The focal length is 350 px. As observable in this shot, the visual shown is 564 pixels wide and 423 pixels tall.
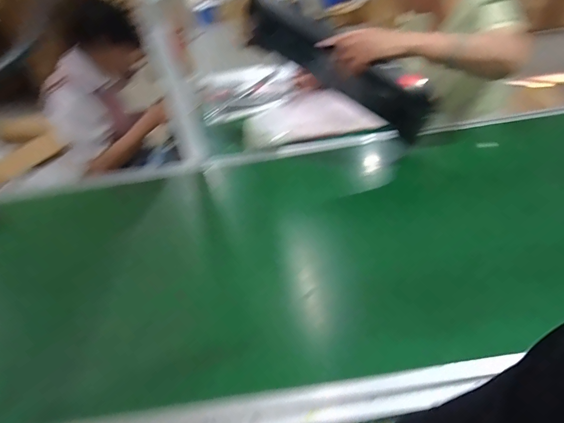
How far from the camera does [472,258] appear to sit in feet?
2.286

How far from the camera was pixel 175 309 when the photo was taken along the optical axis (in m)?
0.580

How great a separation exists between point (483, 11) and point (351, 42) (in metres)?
0.391

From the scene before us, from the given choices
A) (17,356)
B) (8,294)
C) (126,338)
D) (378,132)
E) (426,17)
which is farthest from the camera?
(426,17)

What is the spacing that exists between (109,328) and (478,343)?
2.317 feet

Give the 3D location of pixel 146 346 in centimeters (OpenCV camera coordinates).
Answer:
(-20.5, 20.4, 52.9)

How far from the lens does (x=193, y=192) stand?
2.836 feet

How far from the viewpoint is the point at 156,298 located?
576 millimetres

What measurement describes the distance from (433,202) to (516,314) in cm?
26.2

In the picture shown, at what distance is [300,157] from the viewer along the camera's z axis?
3.142 feet

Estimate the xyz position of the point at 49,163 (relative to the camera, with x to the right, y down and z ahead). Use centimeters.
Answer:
(-101.5, -21.0, 155.0)

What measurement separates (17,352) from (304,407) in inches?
20.35

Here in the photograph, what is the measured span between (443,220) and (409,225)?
7.6 cm

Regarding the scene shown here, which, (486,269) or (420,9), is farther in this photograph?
(420,9)

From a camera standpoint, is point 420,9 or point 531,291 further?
point 420,9

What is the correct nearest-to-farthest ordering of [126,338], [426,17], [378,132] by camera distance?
[126,338] → [378,132] → [426,17]

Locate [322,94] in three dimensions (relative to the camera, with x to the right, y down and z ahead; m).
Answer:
(0.105, -0.298, 0.900)

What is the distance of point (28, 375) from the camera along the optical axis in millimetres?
582

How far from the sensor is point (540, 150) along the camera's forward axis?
0.785 meters

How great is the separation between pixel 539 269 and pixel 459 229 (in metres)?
0.150

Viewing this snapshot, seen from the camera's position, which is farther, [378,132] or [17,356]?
[378,132]

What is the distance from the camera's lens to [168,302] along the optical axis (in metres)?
0.581

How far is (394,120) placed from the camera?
775 millimetres
